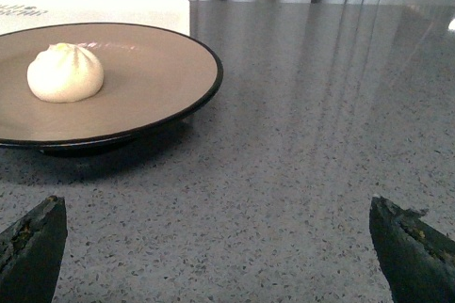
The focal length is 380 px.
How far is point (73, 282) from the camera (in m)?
0.177
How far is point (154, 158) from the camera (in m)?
0.266
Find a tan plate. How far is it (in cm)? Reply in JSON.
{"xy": [151, 73], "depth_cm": 32.9}
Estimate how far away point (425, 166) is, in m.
0.264
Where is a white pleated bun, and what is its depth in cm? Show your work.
Location: (65, 73)
Edges: (27, 73), (104, 73)
Size in the image = 104 - 27 = 77 px
Physical size ≈ 5.7 cm
Distance from the camera = focal length * physical size / size in the image = 380 * 5.7 / 77 = 28.1 cm
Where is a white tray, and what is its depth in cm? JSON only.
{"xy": [0, 14], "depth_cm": 58.8}
